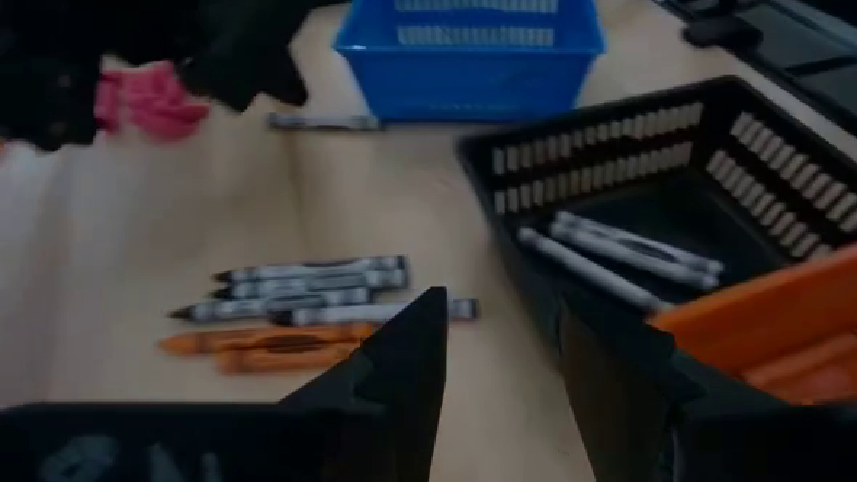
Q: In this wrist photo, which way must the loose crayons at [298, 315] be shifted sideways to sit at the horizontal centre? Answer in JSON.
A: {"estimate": "right"}
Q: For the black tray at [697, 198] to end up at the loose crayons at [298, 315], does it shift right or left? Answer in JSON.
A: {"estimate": "left"}
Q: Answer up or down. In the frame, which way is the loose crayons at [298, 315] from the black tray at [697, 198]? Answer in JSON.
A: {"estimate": "down"}
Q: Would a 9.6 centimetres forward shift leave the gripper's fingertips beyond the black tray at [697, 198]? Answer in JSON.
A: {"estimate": false}
